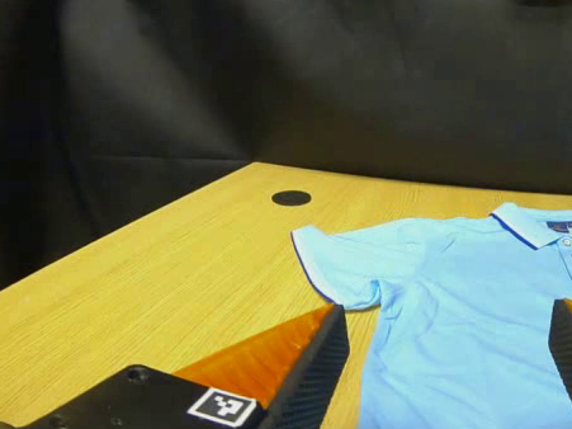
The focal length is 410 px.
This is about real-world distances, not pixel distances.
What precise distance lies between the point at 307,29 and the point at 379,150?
23.5 centimetres

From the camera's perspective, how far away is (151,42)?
640 millimetres

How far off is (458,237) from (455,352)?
197 millimetres

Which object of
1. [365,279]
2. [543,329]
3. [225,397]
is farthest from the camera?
[365,279]

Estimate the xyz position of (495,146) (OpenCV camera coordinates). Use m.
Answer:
(0.296, -0.107, 0.515)

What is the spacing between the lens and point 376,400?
22.5 cm

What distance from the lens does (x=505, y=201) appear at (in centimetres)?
51.2

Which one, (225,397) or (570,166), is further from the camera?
(570,166)

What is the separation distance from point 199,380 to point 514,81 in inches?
21.53

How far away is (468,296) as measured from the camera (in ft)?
1.04

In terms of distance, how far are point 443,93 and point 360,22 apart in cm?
16.9

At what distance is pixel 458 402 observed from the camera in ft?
0.70

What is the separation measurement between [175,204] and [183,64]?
28.5 centimetres

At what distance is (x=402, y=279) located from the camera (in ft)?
1.16

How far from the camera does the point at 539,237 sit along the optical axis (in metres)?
0.38

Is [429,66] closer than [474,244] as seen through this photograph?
No

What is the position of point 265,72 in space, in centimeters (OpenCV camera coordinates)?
(-4.3, -24.3, 60.7)

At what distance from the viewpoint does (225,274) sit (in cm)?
38.3

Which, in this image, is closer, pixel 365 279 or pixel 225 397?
pixel 225 397

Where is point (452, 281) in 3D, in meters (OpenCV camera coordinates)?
(0.145, 0.073, 0.344)

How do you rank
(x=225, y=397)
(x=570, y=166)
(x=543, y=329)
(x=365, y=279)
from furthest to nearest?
(x=570, y=166) > (x=365, y=279) > (x=543, y=329) > (x=225, y=397)

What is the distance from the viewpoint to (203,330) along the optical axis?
30.2 cm

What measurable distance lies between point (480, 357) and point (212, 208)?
0.38 m
